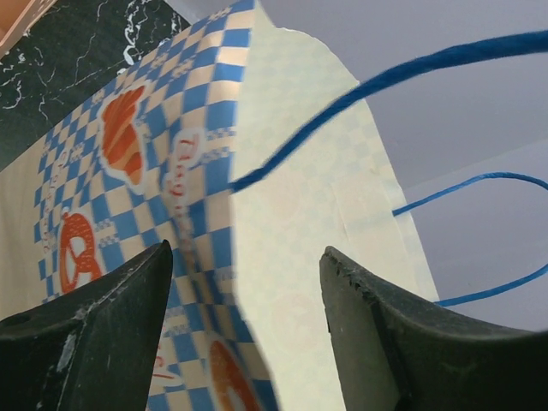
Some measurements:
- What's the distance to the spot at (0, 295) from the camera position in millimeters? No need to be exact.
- 244 millimeters.
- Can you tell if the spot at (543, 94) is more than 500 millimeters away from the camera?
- Yep.
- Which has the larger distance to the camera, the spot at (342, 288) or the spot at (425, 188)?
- The spot at (425, 188).
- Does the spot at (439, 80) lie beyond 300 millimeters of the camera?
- Yep.
